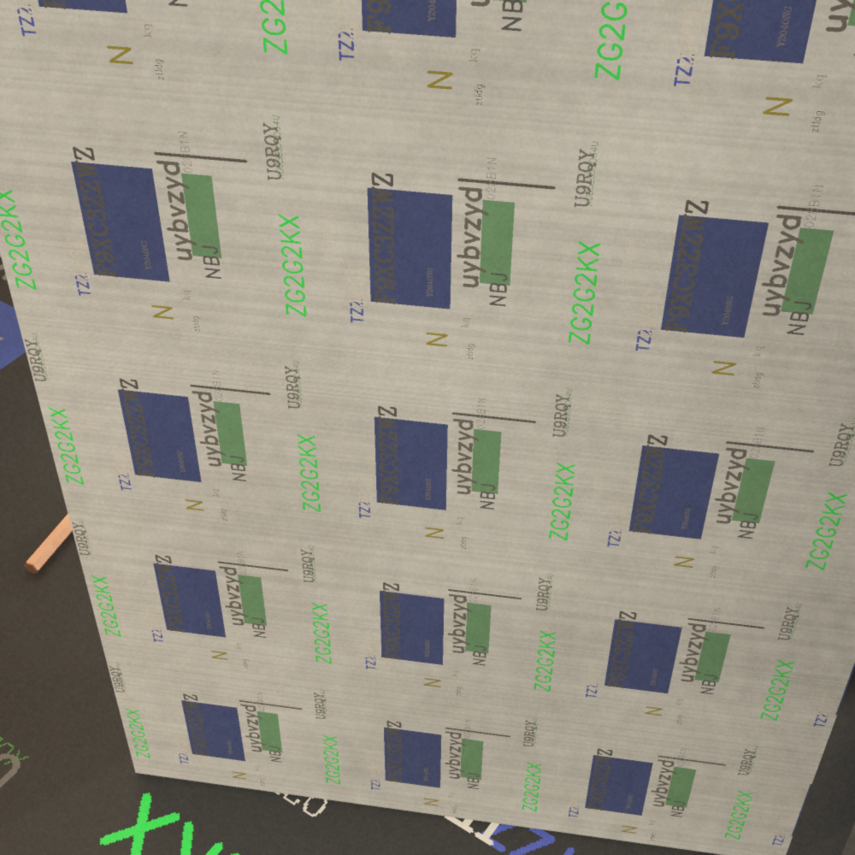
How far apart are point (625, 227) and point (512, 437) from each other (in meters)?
0.06

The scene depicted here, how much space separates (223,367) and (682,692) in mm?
152

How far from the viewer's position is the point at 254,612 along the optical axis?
35.6 cm

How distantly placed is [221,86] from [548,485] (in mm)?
118

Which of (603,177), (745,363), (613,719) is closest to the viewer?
(603,177)

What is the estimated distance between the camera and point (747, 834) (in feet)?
1.29

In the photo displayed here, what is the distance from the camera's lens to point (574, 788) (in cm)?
39.0

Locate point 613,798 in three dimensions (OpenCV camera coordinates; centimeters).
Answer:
(5.5, 11.0, 39.0)

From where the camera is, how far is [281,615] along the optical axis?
0.35 metres

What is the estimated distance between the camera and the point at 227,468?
1.049 feet

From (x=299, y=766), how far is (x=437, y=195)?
0.700 ft

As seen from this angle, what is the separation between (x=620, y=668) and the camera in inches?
13.72

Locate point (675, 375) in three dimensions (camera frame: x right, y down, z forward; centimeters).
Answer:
(5.3, -1.1, 28.0)

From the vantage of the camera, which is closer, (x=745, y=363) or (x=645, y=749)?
(x=745, y=363)

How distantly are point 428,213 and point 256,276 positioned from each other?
0.04 meters

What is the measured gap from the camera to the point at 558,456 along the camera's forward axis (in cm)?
30.0

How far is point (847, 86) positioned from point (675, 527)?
0.381 feet

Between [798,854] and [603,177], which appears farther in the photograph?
[798,854]

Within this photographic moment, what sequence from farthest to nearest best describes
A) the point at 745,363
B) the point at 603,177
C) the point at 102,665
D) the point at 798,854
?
1. the point at 102,665
2. the point at 798,854
3. the point at 745,363
4. the point at 603,177

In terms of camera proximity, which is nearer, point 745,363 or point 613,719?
point 745,363

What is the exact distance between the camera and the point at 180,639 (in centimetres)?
37.0

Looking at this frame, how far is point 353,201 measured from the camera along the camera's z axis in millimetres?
262

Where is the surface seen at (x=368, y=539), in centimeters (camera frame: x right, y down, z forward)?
(-1.5, 2.8, 32.9)
